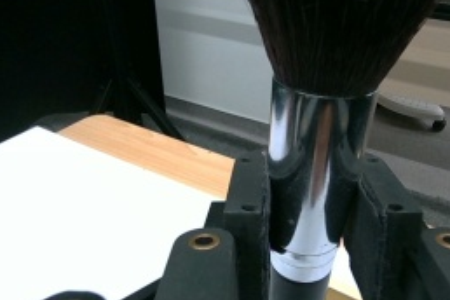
Wider than 0.85 centimeters? I mean the silver ferrule. Write 1 for yes and 0 for no.
1
If I'm looking through this camera, how far away is the brush in cm? Answer in a sentence.
Judging by eye, the brush is 5.9 centimeters from the camera.
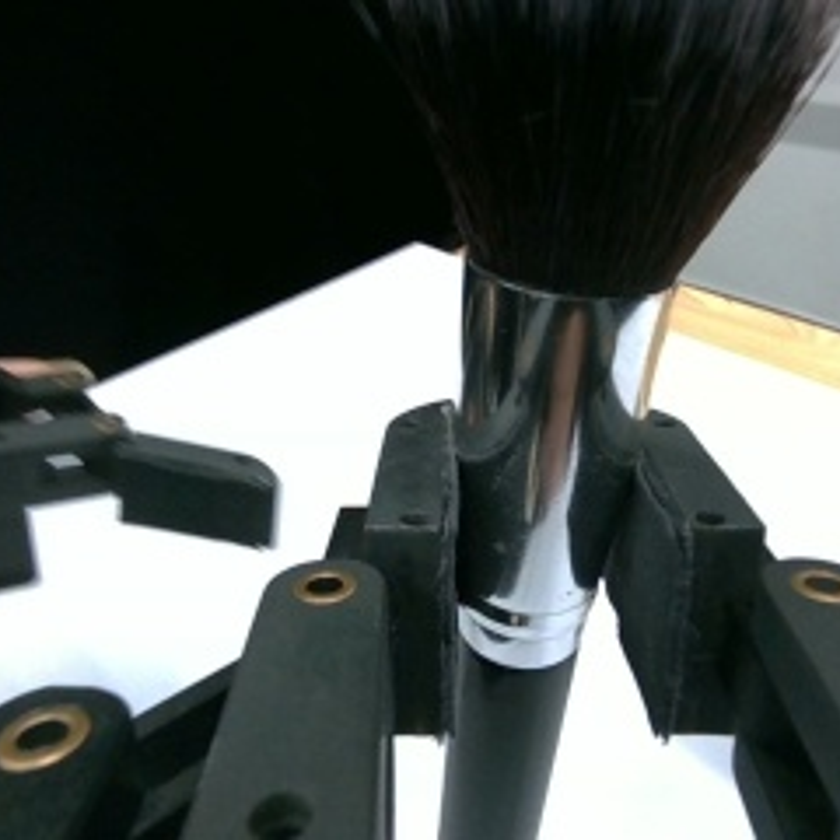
If I'm looking through this camera, how far away is the silver ferrule in cm? Answer in a sentence.
Judging by eye, the silver ferrule is 7.6 centimeters from the camera.
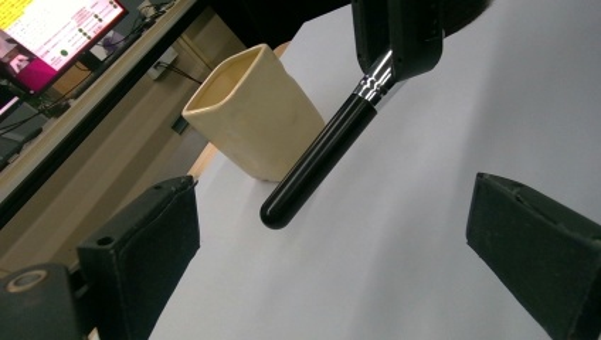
If I'm looking through this camera, how far away is the cup in cm? Answer in a sentence.
Judging by eye, the cup is 25.4 centimeters from the camera.
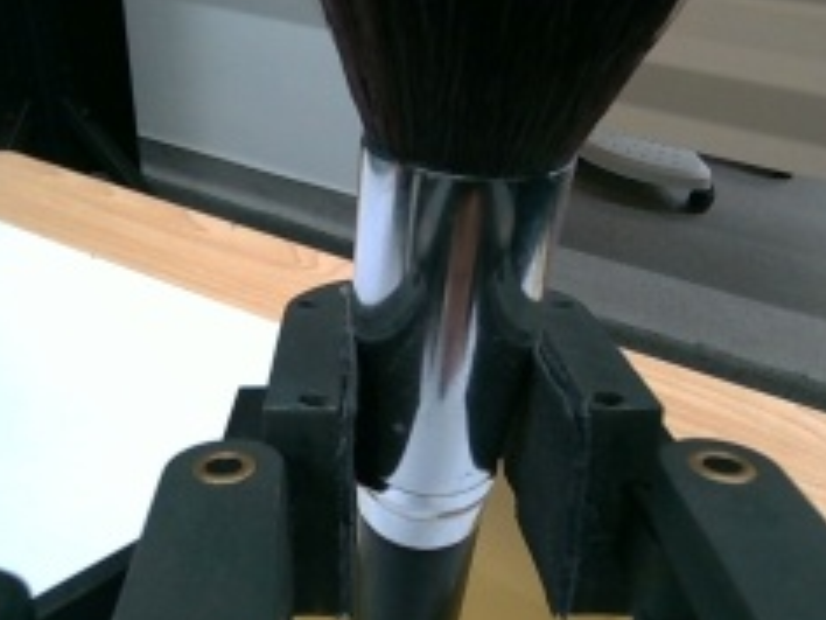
If I'm looking through this camera, how far away is the silver ferrule in cm? Answer in a sentence.
Judging by eye, the silver ferrule is 7.6 centimeters from the camera.
